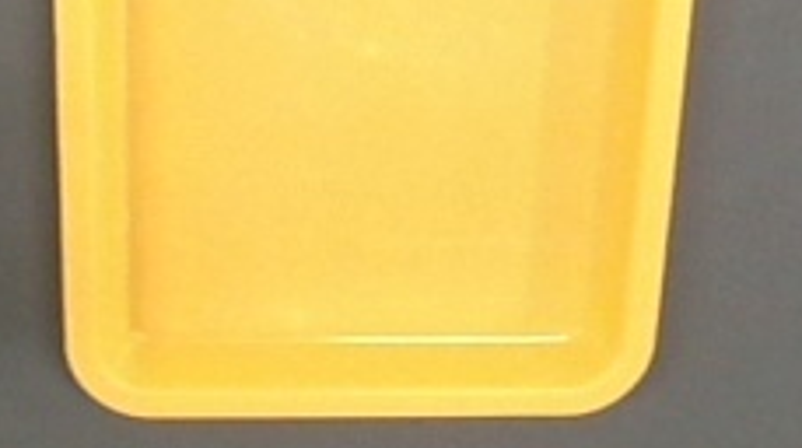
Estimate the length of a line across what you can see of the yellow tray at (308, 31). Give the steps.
Actual span ≈ 26.5 cm
Edge pixels: (57, 31), (688, 31)
Span in the image = 688 − 57 = 631 px
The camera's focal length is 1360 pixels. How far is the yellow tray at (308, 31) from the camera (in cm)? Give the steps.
Depth = focal length × actual span / span in the image = 1360 × 26.5 / 631 = 57.1 cm
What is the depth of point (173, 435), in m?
0.648
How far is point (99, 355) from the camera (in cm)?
61.0
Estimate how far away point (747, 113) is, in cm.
61.5
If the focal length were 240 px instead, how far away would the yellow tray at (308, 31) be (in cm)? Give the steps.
Depth = focal length × actual span / span in the image = 240 × 26.5 / 631 = 10.1 cm
